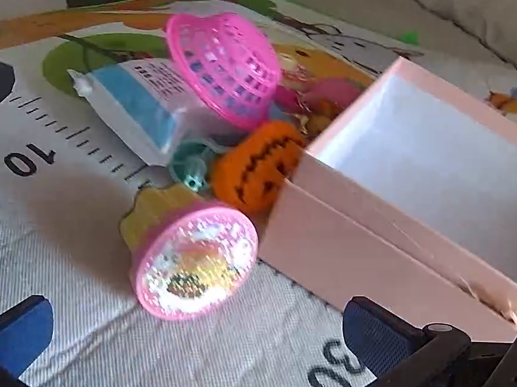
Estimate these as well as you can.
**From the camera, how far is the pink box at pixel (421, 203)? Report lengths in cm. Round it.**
30 cm

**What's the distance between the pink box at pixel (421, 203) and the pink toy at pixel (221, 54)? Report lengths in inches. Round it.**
7 in

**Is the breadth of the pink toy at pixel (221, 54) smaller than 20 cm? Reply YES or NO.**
YES

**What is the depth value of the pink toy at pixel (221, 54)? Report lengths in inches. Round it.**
9 in

